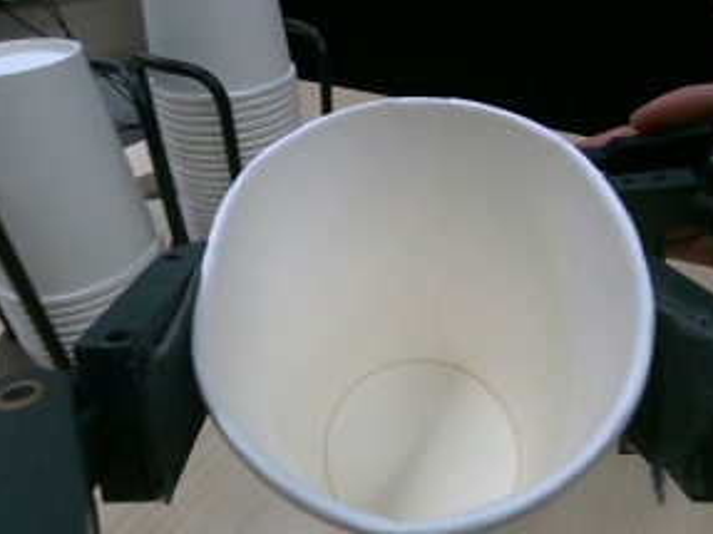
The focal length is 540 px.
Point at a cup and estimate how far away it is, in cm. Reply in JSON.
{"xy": [426, 316], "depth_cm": 14.0}
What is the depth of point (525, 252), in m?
0.101
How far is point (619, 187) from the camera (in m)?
0.182
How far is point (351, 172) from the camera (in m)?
0.096
